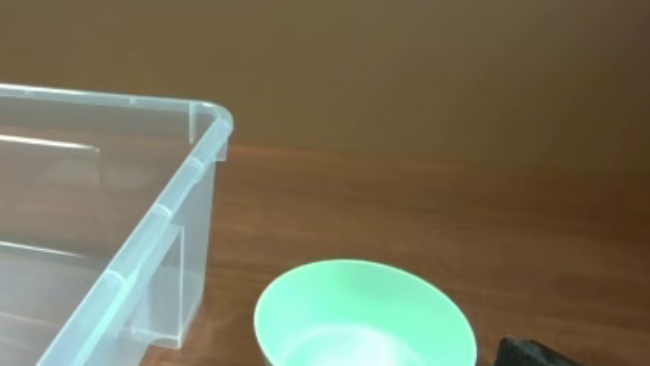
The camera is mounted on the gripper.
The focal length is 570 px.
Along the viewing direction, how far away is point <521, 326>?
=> I'd say 16 in.
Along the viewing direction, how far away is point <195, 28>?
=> I'd say 23 in.
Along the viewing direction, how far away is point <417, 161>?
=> I'd say 25 in.
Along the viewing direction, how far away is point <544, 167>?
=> I'd say 26 in.
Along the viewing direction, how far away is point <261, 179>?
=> I'd say 22 in.
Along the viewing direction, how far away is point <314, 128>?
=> I'd say 25 in.
